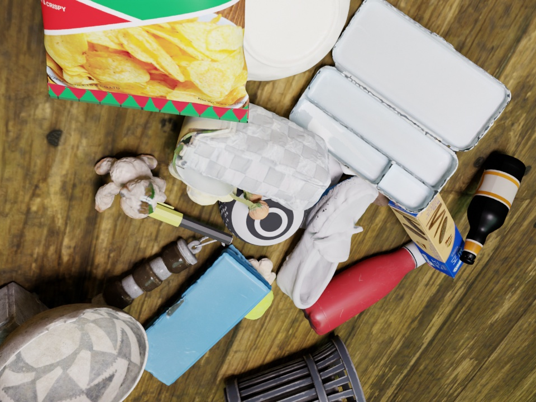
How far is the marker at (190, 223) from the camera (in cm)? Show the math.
Edges: (155, 210), (232, 240)
True size across the line of sight ≈ 10.8 cm
Size in the image = sqrt((232 - 155)^2 + (240 - 210)^2) = 83 px
Focal length ≈ 510 px
Depth = focal length * true size / size in the image = 510 * 10.8 / 83 = 66.4 cm
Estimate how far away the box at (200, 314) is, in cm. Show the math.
Edges: (146, 370), (251, 265)
True size across the line of sight ≈ 22.1 cm
Size in the image = sqrt((251 - 146)^2 + (370 - 265)^2) = 148 px
Depth = focal length * true size / size in the image = 510 * 22.1 / 148 = 76.2 cm
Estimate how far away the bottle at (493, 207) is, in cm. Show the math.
Edges: (509, 155), (465, 263)
True size across the line of sight ≈ 18.6 cm
Size in the image = sqrt((509 - 465)^2 + (263 - 155)^2) = 117 px
Depth = focal length * true size / size in the image = 510 * 18.6 / 117 = 81.1 cm
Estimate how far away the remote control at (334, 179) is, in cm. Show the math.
Edges: (335, 159), (304, 228)
True size across the line of sight ≈ 11.0 cm
Size in the image = sqrt((335 - 304)^2 + (228 - 159)^2) = 76 px
Depth = focal length * true size / size in the image = 510 * 11.0 / 76 = 73.8 cm
